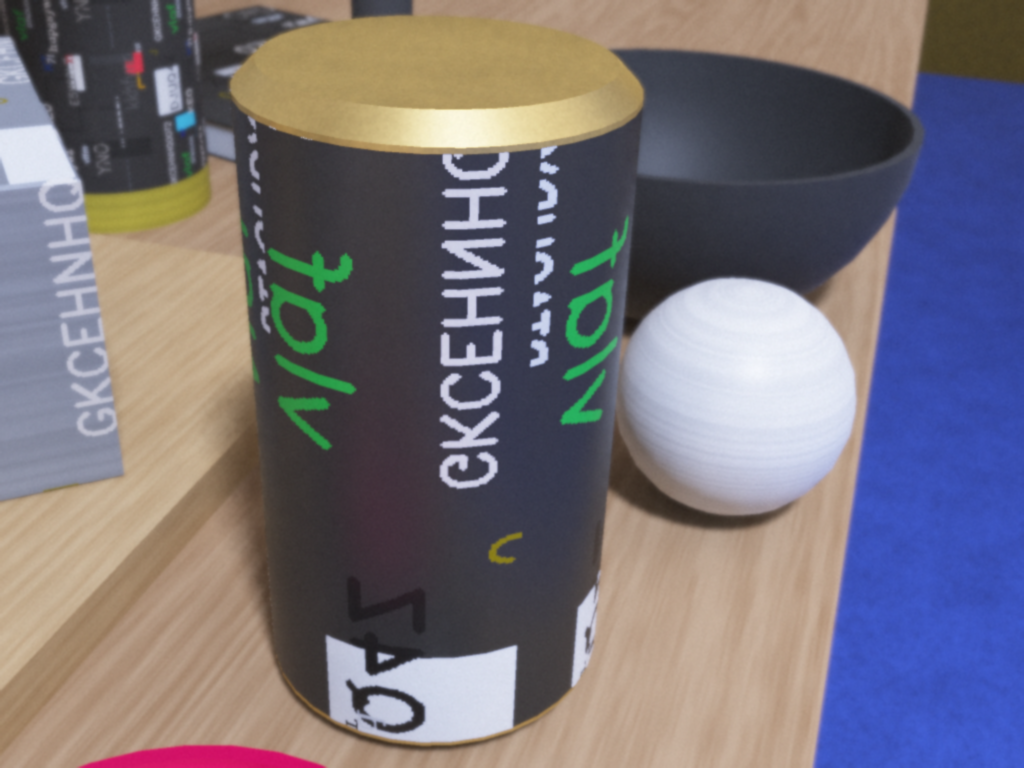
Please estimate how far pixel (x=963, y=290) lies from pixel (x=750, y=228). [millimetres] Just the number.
1991
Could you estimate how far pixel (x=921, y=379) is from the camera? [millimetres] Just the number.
1864
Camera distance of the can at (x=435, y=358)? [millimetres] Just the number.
180
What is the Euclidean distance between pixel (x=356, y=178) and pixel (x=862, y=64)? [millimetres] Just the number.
586
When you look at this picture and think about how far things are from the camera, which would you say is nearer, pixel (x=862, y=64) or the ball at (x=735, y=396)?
ball at (x=735, y=396)
